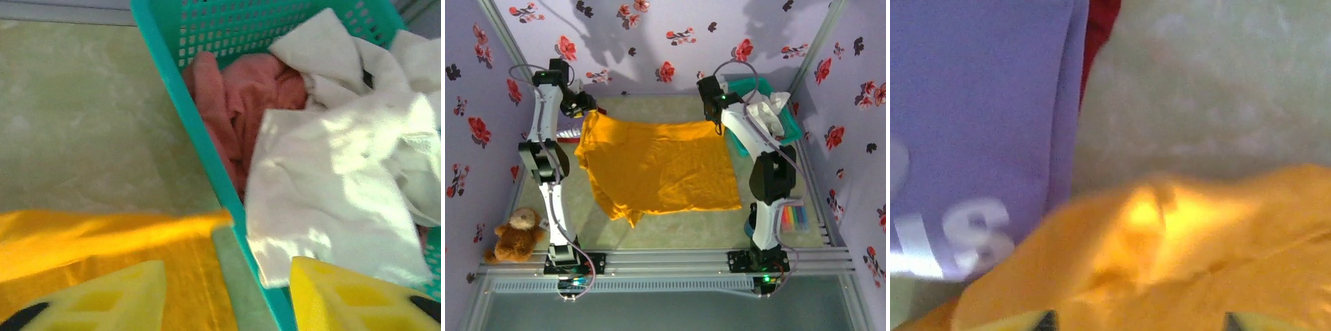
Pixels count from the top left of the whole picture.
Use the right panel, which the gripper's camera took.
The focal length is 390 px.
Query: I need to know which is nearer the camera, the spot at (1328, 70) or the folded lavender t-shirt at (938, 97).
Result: The folded lavender t-shirt at (938, 97)
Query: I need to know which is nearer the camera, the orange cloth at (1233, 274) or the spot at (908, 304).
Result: The spot at (908, 304)
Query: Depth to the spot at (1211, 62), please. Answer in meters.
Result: Approximately 0.262m
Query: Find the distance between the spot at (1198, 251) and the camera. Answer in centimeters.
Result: Approximately 24.6cm
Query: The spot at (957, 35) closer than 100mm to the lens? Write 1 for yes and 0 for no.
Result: 0
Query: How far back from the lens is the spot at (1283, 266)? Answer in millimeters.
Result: Approximately 283mm
